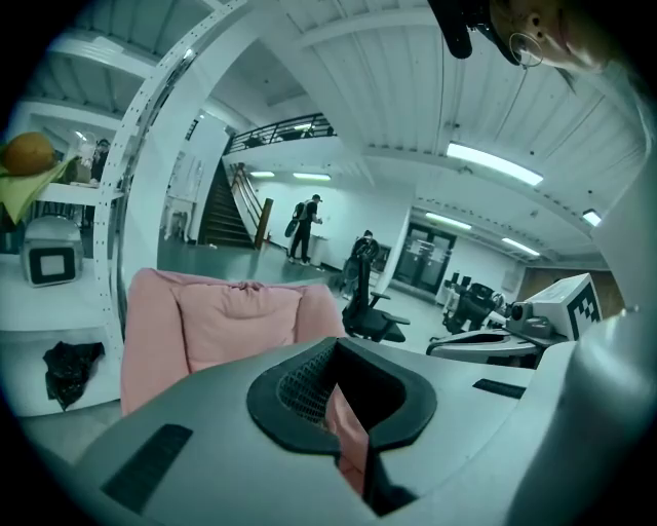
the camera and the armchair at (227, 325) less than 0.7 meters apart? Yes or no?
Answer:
yes
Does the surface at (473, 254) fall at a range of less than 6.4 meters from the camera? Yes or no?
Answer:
yes
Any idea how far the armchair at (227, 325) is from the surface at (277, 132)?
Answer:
5.06 meters
